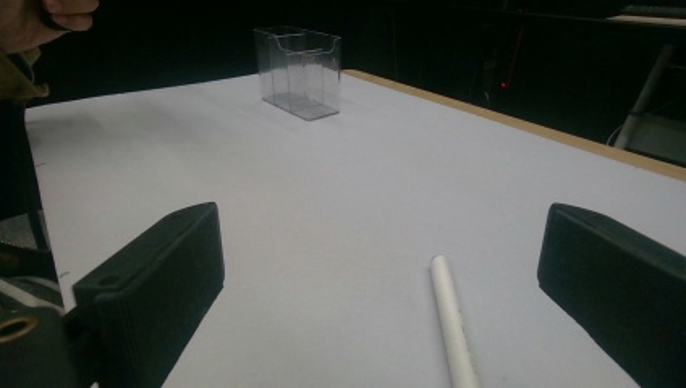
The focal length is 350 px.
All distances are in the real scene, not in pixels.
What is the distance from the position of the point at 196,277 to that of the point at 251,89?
580 millimetres

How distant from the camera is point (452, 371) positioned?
0.173m

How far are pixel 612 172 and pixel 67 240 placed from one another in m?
0.503

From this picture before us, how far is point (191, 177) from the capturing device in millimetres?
343

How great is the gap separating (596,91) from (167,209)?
77.84 inches

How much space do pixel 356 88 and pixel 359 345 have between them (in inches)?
20.07

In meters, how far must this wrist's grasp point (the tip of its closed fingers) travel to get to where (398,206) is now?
0.200

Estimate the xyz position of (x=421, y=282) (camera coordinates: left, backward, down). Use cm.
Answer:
(-5.3, -23.1, 5.7)

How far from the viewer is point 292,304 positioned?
0.214 metres

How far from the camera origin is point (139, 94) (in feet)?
1.865

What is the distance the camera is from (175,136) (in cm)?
42.6

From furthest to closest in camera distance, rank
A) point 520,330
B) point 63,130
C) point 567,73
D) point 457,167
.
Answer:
point 567,73 > point 63,130 > point 457,167 > point 520,330

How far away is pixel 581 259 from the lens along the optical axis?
3.01 inches

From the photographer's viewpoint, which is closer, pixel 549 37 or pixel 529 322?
pixel 529 322

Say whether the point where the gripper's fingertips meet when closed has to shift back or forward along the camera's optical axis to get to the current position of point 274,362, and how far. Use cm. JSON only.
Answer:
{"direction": "forward", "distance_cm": 6.9}

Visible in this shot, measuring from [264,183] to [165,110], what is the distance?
268mm

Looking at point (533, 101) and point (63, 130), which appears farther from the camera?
point (533, 101)

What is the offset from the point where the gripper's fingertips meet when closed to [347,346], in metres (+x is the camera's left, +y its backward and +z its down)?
(0.006, -0.078, 0.074)

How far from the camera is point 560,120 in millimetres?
1831

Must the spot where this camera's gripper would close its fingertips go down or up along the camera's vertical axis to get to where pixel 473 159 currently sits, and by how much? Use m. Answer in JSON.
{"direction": "up", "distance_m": 0.048}

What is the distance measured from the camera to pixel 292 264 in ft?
0.799

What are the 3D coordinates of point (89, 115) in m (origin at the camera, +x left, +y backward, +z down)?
(0.345, -0.477, -0.109)

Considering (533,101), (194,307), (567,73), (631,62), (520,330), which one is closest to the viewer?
(194,307)

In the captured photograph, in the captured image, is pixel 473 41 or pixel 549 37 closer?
pixel 473 41

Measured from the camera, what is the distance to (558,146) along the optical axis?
420 millimetres

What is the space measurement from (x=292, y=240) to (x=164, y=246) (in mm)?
200

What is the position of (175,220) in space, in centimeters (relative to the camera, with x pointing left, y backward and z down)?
(3.7, -7.9, 0.6)
